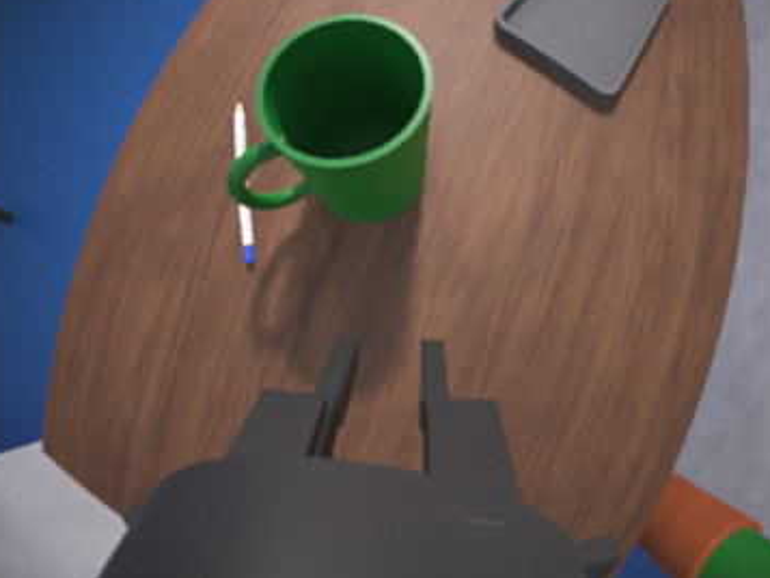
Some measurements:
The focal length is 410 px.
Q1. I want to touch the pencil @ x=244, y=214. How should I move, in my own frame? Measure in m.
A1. Left by 0.106 meters; up by 0.026 meters; forward by 0.125 meters.

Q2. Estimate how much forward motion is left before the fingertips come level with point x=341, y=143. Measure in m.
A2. 0.147 meters.

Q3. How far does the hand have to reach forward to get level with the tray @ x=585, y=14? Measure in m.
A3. 0.201 meters.

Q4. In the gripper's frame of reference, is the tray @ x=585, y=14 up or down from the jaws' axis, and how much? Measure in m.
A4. Up by 0.185 meters.

